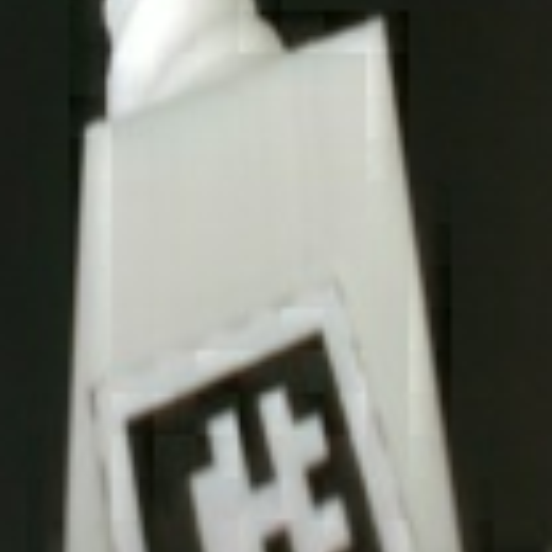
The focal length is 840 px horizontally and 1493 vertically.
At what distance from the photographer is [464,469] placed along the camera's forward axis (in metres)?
0.193

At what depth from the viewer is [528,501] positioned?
191 millimetres

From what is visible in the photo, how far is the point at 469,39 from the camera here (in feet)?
0.738

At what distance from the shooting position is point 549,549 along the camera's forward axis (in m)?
0.189

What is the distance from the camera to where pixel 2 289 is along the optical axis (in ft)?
0.677

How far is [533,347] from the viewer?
201 millimetres

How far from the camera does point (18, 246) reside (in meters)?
0.210

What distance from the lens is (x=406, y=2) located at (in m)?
0.229

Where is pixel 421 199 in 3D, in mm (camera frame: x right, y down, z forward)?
(36, -11, 212)

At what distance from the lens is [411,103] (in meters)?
0.220
